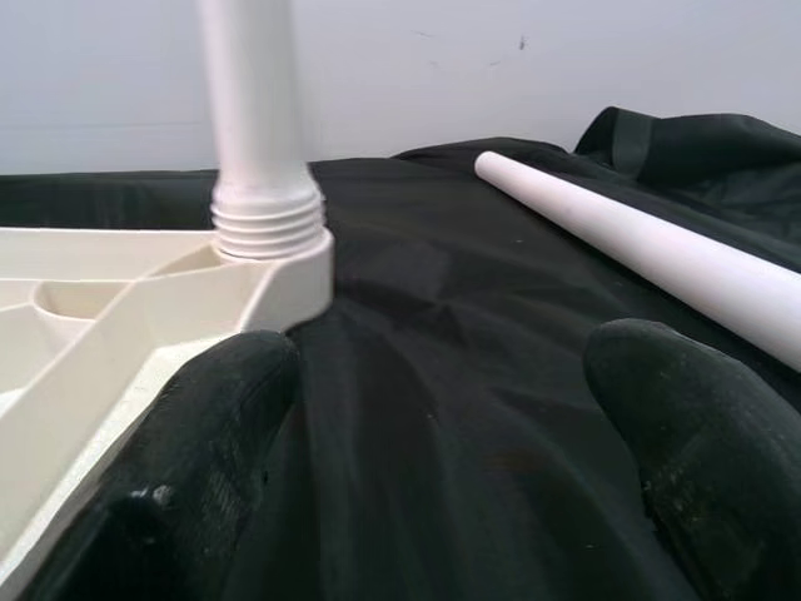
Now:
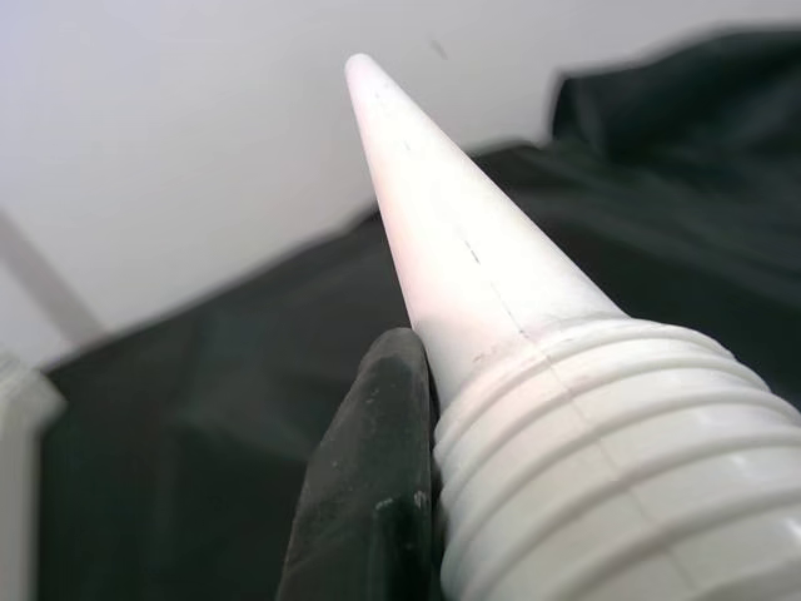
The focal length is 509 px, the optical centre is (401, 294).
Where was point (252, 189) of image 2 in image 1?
[346, 116]
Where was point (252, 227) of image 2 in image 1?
[333, 147]
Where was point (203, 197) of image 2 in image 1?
[304, 106]
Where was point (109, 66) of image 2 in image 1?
out of view
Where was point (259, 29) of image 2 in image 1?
out of view
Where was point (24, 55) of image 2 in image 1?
out of view
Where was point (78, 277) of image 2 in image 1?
[167, 132]
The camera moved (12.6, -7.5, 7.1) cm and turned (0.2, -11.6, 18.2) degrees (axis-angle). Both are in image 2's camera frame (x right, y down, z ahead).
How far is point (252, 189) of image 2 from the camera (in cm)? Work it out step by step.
Same point in image 1: (346, 116)
Lens distortion: small
Corrected for the turn = (346, 116) rotated by (-0.2, 11.6, -18.2) degrees = (396, 130)
Shift in x = 396 - 252 = 144 px
Pixels from centre = 396 - 401 = -5 px
Depth = (focal length × move right - pixels from centre × move ahead) / shift = (509 × 12.6 - (-5) × 7.1) / 144 = (6413.4 - (-35.5)) / 144 = 6448.9 / 144 = 44.8 cm
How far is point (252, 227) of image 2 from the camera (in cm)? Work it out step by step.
Same point in image 1: (333, 147)
Lens distortion: small
Corrected for the turn = (333, 147) rotated by (-0.2, 11.6, -18.2) degrees = (393, 163)
Shift in x = 393 - 252 = 141 px
Pixels from centre = 393 - 401 = -8 px
Depth = (focal length × move right - pixels from centre × move ahead) / shift = (509 × 12.6 - (-8) × 7.1) / 141 = (6413.4 - (-56.8)) / 141 = 6470.2 / 141 = 45.9 cm
